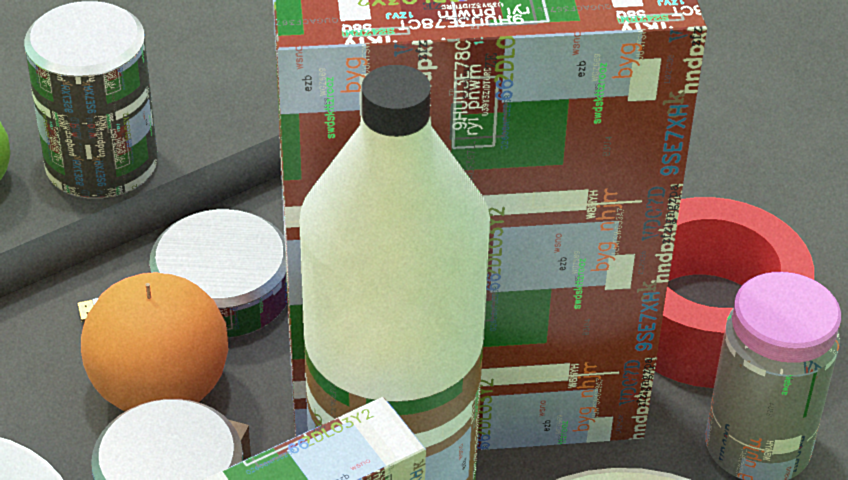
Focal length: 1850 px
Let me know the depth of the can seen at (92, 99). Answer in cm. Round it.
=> ~114cm
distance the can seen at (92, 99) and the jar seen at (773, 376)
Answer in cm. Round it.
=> ~45cm
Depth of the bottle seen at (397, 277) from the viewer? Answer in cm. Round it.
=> ~82cm
